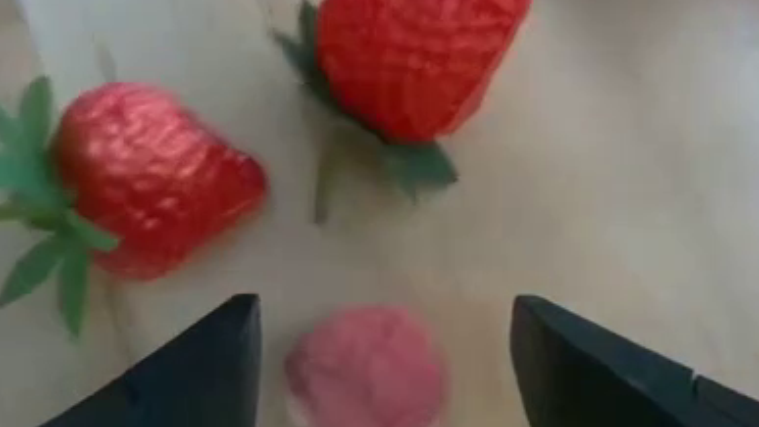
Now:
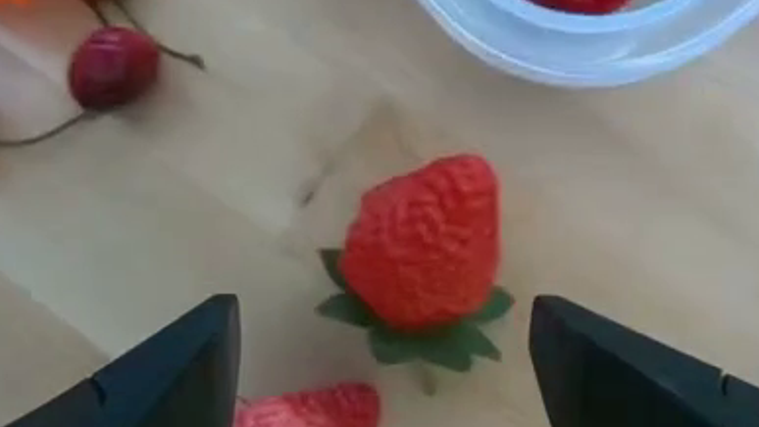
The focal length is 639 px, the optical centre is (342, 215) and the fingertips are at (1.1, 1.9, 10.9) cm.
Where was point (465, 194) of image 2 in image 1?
out of view
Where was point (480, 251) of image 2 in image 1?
[480, 65]
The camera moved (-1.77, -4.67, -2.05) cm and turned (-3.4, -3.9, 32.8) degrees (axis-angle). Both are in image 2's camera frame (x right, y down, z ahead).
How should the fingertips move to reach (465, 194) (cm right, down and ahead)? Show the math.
In image 1: out of view, so can't triangulate
Depth ≈ 11.8 cm
Right of the camera = (x − centre x) × depth / focal length = (465 − 342) × 11.8 / 639 = 2.3 cm
Down from the camera = (y − centre y) × depth / focal length = (194 − 215) × 11.8 / 639 = -0.4 cm
From the fingertips = (right, down, depth) − fingertips = (2.3, -0.4, 11.8) − (1.1, 1.9, 10.9) = (1.2, -2.3, 0.9) cm
Is that point where the fingertips would close? no
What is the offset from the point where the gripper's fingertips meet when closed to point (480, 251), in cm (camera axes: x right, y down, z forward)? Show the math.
In image 1: (480, 65)
Lens distortion: small
Without the rotation = (480, 65) rotated by (3.4, 3.9, -32.8) degrees = (409, -41)
Disparity in y = -41 − 251 = -292 px
Pixels from centre = -41 − 215 = -256 px
Depth = (focal length × move down − pixels from centre × move ahead) / disparity = (639 × (-4.67) − (-256) × (-2.05)) / (-292) = (-2984.13 − 524.8) / (-292) = -3508.93 / (-292) = 12.0 cm
Right of the camera = (x − centre x) × depth / focal length = (480 − 342) × 12.0 / 639 = 2.6 cm
Down from the camera = (y − centre y) × depth / focal length = (251 − 215) × 12.0 / 639 = 0.7 cm
From the fingertips = (right, down, depth) − fingertips = (2.6, 0.7, 12.0) − (1.1, 1.9, 10.9) = (1.5, -1.2, 1.1) cm
Is that point where the fingertips would close? maybe
